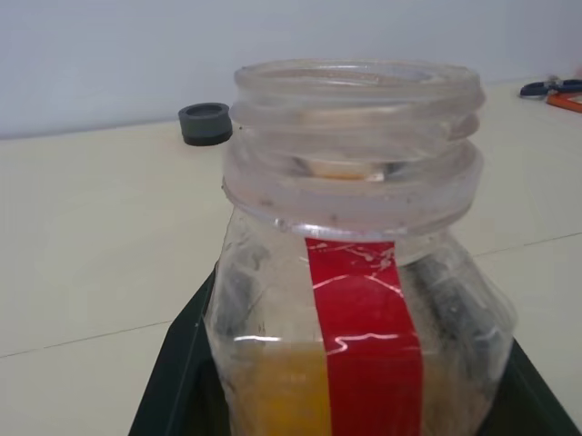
The spot at x=157, y=374 from the spot at x=48, y=343, distance (centimeters)?
About 20 cm.
Where along the depth axis is the spot at x=175, y=332, counting from the camera (centimeters)?
About 7 cm from the camera.
If you stretched a string from the spot at x=548, y=86 straight to the spot at x=564, y=234, how long would it be (centimeters)?
They're about 41 cm apart.
10 cm: is the spot at x=564, y=234 farther than that from the camera? Return a boolean.
true
Calculate the distance from the spot at x=175, y=332 to the spot at x=15, y=420. I need it in centimeters.
That's roughly 17 cm.
What depth does the camera see the spot at x=548, y=86 at (centimeters)?
Close to 56 cm.
Is it the case that the spot at x=157, y=374 is closer to the camera than the spot at x=48, y=343? Return a boolean.
true
How far is the spot at x=224, y=391 from where the picture was taken (centimeters)?
6 cm or so.
